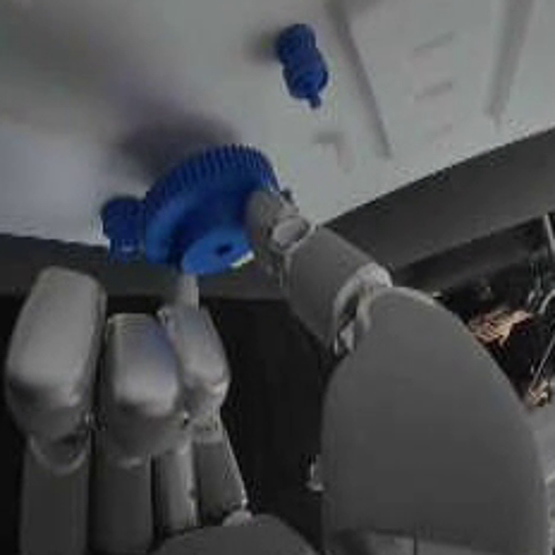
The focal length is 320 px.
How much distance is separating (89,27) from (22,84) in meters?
0.03

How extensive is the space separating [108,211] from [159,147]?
0.04m

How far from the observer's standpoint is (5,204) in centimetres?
11.0

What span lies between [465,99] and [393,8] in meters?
0.08

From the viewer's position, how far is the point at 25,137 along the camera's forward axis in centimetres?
8.8

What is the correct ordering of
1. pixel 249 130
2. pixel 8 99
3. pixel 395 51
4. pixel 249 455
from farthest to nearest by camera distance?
pixel 249 455 → pixel 249 130 → pixel 395 51 → pixel 8 99

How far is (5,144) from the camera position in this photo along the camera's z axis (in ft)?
0.28

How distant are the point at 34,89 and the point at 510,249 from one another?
1.49 m

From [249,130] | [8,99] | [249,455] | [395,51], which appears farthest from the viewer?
[249,455]

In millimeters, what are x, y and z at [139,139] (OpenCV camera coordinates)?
(-53, -45, 118)

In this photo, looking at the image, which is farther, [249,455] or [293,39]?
[249,455]

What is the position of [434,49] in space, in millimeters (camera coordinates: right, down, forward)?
(57, -68, 102)

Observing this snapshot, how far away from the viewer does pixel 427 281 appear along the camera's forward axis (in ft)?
4.51

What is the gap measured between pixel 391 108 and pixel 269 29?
0.214ft

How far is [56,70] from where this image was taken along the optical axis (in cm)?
7.5

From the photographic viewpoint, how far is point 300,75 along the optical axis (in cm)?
9.3

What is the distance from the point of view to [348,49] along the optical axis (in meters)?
0.11

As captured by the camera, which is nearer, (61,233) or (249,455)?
(61,233)

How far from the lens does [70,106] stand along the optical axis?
0.09 metres

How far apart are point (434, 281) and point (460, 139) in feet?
4.36

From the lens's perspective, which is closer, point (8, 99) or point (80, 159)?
point (8, 99)

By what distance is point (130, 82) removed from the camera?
3.62 inches

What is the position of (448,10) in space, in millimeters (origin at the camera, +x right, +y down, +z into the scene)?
(56, -71, 86)
